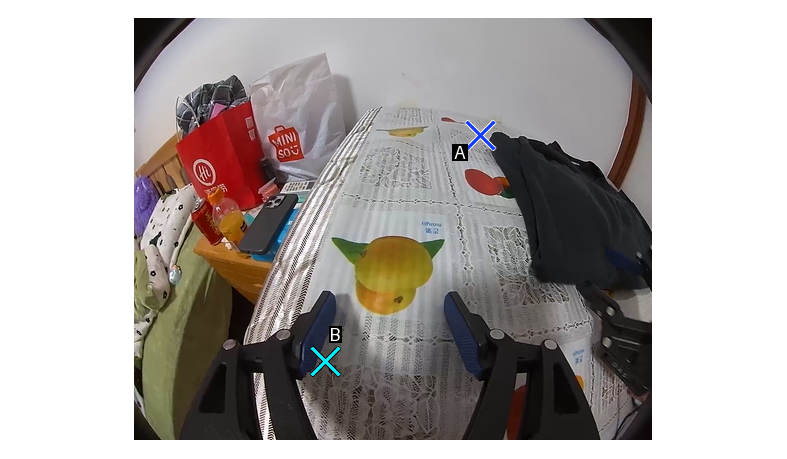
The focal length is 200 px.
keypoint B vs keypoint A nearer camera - keypoint B
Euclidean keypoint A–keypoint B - 40.9 cm
